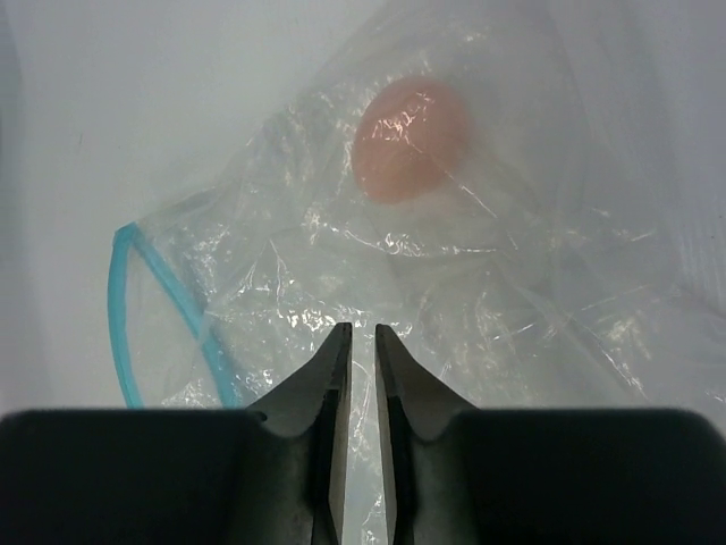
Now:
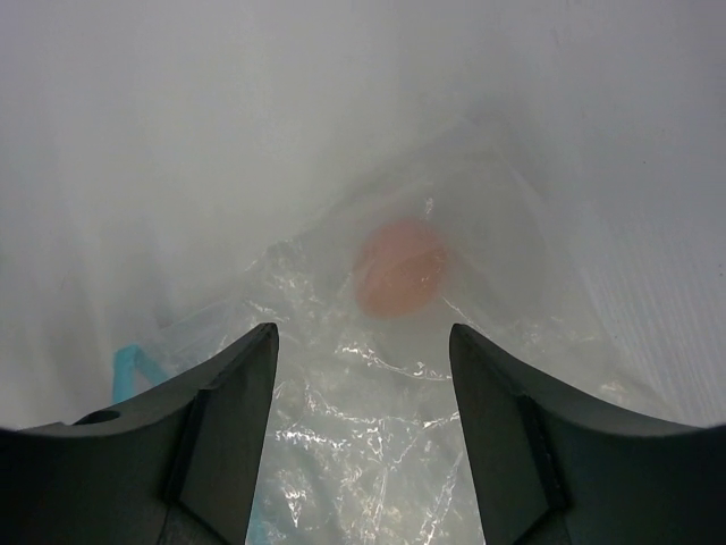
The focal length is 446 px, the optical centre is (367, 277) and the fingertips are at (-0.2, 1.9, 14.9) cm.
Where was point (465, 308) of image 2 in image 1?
[484, 193]
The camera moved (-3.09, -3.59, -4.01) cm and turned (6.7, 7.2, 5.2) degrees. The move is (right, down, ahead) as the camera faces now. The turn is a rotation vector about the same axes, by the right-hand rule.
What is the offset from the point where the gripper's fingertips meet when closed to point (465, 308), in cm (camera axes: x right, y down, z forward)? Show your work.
Same point in image 1: (484, 193)
Lens distortion: small
With the camera's turn undone = (484, 193) rotated by (-6.7, -7.2, -5.2) degrees = (419, 240)
Disparity in y = 240 - 308 = -68 px
Pixels from centre = 240 - 277 = -37 px
Depth = (focal length × move down - pixels from centre × move ahead) / disparity = (446 × (-3.59) - (-37) × (-4.01)) / (-68) = (-1601.14 - 148.37) / (-68) = -1749.51 / (-68) = 25.7 cm
Right of the camera = (x - centre x) × depth / focal length = (465 - 367) × 25.7 / 446 = 5.6 cm
Down from the camera = (y - centre y) × depth / focal length = (308 - 277) × 25.7 / 446 = 1.8 cm
Offset = (right, down, depth) - fingertips = (5.6, 1.8, 25.7) - (-0.2, 1.9, 14.9) = (5.8, -0.1, 10.8) cm
Is that point where the fingertips would close? no
